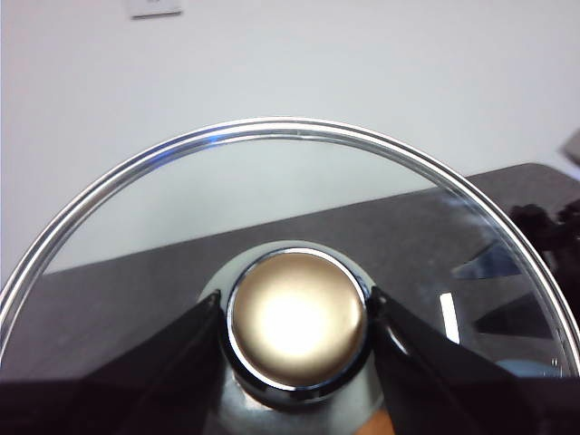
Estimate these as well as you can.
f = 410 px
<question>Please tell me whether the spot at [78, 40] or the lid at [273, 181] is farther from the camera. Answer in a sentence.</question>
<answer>In this photo, of the spot at [78, 40] and the lid at [273, 181], the more distant one is the lid at [273, 181].</answer>
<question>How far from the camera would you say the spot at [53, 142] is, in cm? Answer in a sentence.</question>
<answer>The spot at [53, 142] appears at a camera distance of 75.1 cm.</answer>
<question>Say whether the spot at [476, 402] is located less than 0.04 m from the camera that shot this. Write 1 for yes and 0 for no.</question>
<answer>0</answer>
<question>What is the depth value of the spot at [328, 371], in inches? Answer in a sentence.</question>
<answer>The spot at [328, 371] has a depth from the camera of 3.9 in.</answer>
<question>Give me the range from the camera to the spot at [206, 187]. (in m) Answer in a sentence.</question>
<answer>The camera sees the spot at [206, 187] at a depth of 0.884 m.</answer>
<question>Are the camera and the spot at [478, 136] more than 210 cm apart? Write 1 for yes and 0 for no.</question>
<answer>0</answer>
